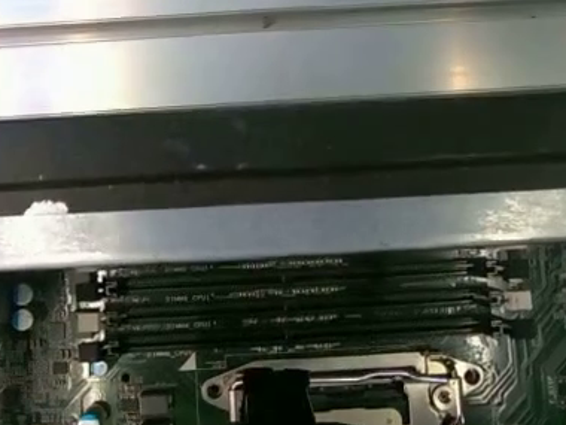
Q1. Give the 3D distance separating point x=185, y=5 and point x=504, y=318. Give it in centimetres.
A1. 17.4 centimetres.

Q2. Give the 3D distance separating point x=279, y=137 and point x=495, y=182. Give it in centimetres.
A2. 2.7 centimetres.

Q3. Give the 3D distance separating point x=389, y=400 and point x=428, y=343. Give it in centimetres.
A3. 2.5 centimetres.

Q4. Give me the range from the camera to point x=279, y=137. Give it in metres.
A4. 0.072 metres.

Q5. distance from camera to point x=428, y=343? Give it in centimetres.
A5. 22.4 centimetres.

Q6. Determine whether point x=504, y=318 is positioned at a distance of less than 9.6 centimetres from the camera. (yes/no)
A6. No.

